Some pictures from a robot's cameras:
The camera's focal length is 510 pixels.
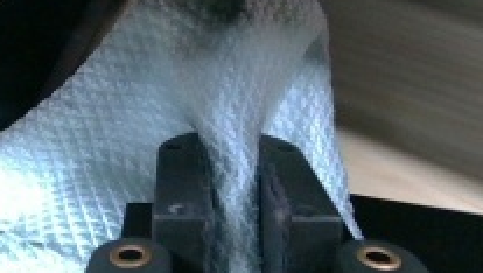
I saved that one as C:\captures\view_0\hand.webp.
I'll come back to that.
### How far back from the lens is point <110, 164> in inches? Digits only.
4.0

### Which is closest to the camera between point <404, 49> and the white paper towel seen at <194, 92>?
white paper towel seen at <194, 92>

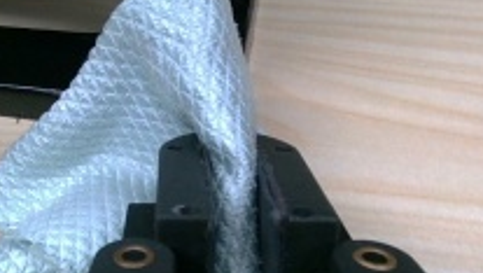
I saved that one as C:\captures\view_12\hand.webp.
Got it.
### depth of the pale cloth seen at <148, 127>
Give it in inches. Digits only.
4.2

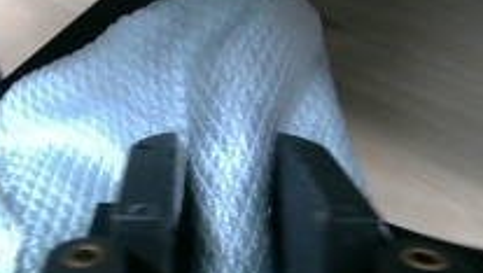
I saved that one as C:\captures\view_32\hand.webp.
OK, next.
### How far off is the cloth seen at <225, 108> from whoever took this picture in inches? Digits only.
4.3

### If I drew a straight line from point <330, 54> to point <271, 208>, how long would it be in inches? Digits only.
3.8

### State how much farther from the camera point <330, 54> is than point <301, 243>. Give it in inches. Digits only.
3.8

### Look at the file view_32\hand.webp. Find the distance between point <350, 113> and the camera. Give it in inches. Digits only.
6.4

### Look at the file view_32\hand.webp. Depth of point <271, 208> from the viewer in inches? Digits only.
3.8

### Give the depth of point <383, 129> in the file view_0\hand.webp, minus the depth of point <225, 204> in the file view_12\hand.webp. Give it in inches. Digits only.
2.8

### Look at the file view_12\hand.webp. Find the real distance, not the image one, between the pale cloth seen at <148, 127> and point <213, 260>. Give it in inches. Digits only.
1.5

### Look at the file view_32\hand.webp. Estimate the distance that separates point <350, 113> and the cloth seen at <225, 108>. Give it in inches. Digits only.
2.6

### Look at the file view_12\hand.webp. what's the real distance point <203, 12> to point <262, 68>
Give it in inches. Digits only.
3.0

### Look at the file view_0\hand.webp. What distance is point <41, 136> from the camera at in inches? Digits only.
4.1

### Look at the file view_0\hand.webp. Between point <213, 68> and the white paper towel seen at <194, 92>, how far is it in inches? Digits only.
0.2

